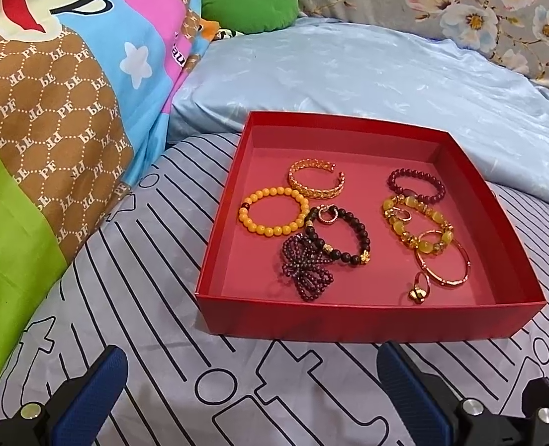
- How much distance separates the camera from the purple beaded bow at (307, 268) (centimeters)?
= 22.0
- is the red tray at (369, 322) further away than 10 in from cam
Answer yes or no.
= No
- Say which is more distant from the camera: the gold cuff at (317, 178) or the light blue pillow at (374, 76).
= light blue pillow
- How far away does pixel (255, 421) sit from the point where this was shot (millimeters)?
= 150
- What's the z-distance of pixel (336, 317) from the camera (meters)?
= 0.160
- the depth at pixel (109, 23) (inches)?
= 10.7
